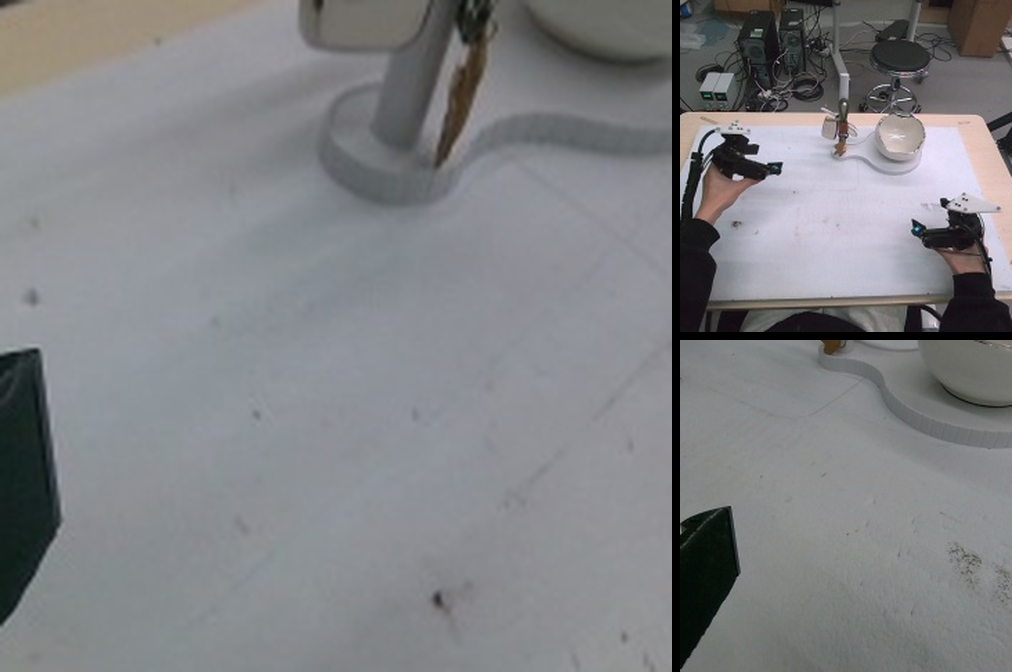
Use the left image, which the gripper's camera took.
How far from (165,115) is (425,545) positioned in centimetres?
19.6

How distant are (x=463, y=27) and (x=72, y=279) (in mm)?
152

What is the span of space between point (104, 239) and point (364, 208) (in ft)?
0.313

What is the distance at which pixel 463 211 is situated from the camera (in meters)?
0.301

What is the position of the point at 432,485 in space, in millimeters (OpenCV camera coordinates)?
(28, 44, 226)

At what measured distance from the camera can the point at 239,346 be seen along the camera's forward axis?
0.246 m

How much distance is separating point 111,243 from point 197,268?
0.100 feet

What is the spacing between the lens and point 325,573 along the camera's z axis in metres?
0.206

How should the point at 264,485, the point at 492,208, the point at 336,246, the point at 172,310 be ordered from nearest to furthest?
1. the point at 264,485
2. the point at 172,310
3. the point at 336,246
4. the point at 492,208

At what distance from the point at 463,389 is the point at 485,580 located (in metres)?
0.063

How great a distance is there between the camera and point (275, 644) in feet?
0.632

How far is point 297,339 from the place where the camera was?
251 millimetres

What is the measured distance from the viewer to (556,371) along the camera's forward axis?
25.9cm

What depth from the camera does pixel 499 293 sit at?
0.907 feet

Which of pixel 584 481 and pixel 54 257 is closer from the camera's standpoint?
pixel 584 481

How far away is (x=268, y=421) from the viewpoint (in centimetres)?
23.1

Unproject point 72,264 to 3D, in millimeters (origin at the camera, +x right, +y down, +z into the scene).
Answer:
(-87, -23, 256)

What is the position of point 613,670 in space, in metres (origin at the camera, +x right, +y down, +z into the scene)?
(0.073, 0.088, 0.201)

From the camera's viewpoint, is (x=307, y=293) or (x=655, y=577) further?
(x=307, y=293)

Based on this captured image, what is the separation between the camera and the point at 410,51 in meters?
0.268

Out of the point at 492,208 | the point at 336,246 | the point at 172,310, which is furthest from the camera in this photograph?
the point at 492,208

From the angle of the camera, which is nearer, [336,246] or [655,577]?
[655,577]
